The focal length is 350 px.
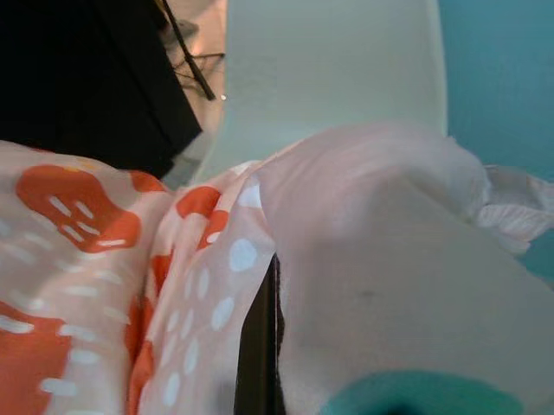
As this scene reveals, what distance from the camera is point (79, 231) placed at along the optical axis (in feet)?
0.618

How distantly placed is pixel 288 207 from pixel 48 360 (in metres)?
0.114

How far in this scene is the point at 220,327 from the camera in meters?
0.103

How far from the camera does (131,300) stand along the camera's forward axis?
0.550 ft

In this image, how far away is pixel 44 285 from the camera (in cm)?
15.7

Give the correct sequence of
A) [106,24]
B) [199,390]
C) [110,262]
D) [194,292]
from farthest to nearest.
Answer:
[106,24] > [110,262] > [194,292] > [199,390]

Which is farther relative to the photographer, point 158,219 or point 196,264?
point 158,219

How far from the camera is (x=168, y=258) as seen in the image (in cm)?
19.0

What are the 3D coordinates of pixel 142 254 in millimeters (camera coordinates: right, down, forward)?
(-74, 28, 191)

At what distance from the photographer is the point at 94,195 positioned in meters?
0.204

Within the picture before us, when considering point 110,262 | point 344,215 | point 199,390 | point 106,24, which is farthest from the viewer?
point 106,24

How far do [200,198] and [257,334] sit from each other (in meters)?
0.145

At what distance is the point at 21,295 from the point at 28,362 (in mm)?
32

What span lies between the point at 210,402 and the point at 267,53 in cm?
48.8

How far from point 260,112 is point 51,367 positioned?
0.465 metres

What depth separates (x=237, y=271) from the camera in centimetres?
10.8

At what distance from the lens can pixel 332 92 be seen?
49.5 cm

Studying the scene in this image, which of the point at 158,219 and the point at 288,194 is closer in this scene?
the point at 288,194

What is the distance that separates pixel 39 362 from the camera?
13.2 cm

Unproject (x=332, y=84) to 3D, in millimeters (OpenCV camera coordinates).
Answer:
(79, -168, 492)

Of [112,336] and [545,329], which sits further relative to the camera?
[112,336]

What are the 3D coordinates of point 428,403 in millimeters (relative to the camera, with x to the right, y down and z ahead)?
(30, 39, 69)

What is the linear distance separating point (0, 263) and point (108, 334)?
5.7 centimetres
